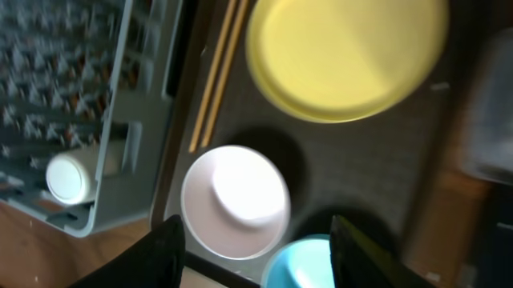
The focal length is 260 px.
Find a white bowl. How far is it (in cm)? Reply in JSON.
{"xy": [234, 201], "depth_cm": 31.6}
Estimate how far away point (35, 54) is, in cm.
40.6
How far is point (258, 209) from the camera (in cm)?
30.9
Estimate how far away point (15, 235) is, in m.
0.46
